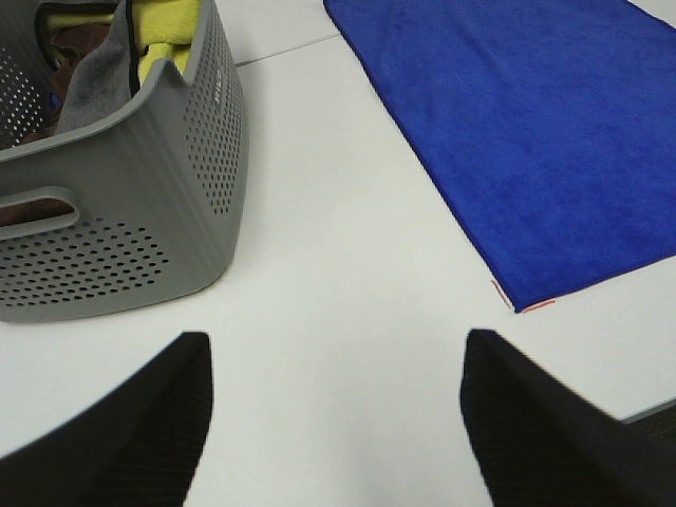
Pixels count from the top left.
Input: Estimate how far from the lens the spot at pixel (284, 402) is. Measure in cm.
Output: approx. 38.4 cm
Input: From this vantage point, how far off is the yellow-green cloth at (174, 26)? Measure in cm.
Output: approx. 47.7 cm
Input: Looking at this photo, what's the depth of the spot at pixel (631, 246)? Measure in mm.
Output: approx. 416 mm
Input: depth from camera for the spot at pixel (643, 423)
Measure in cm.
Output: approx. 34.7 cm
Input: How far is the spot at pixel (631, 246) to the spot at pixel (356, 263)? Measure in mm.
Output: approx. 219 mm
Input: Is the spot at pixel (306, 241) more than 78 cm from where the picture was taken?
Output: no
